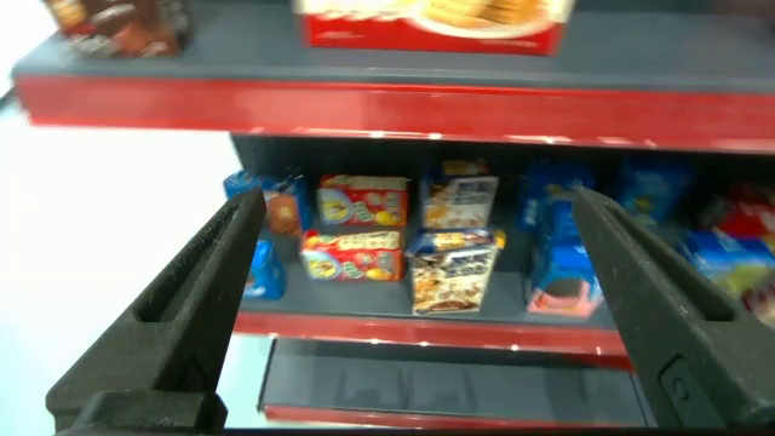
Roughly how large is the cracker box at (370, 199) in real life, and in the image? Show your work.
Physical size: about 14.7 cm
Endpoints: (318, 198), (407, 201)
Apparent size = sqrt((407 - 318)^2 + (201 - 198)^2) = 89 px
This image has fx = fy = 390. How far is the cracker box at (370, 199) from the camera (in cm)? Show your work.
Distance from the camera = focal length * physical size / apparent size = 390 * 14.7 / 89 = 64.4 cm
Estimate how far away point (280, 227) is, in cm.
66.1
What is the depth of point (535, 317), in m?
0.575
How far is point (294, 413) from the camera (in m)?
0.828
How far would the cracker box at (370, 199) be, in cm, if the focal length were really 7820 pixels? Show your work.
Distance from the camera = focal length * physical size / apparent size = 7820 * 14.7 / 89 = 1291.6 cm
